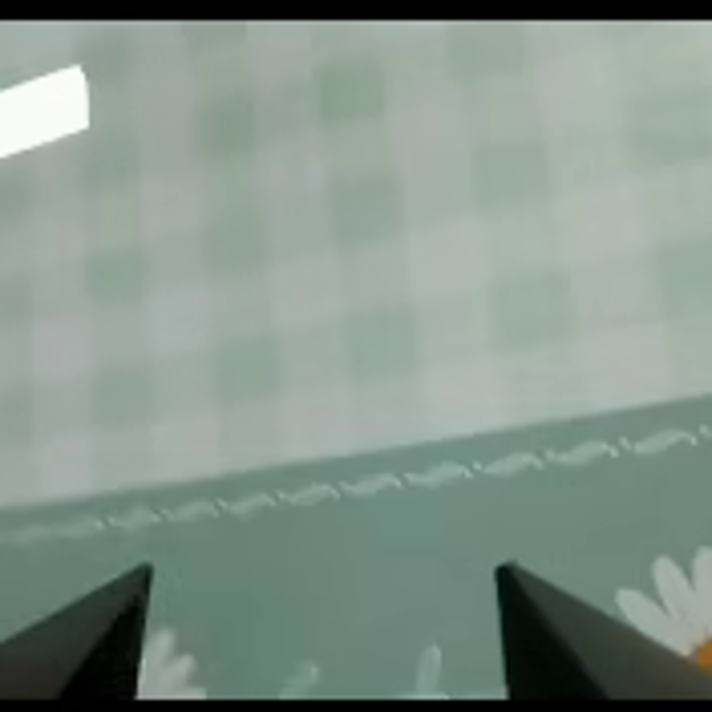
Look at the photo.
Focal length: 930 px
point x=693, y=527 range from camera - 43 centimetres
closer to viewer point x=483, y=386 vs point x=208, y=78 - point x=483, y=386
proximity winner point x=216, y=341 vs point x=653, y=572 - point x=653, y=572
camera depth of point x=633, y=131 - 48 centimetres
